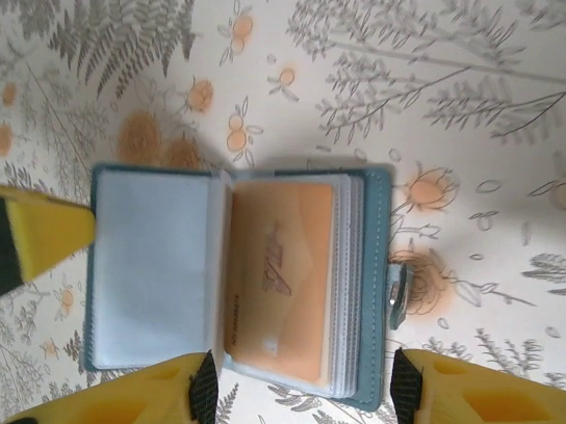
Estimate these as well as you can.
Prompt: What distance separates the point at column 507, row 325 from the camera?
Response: Somewhere near 0.147 m.

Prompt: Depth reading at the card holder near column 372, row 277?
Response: That's 0.169 m.

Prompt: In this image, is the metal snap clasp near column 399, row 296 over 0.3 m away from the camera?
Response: nope

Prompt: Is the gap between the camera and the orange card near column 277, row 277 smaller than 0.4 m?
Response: yep

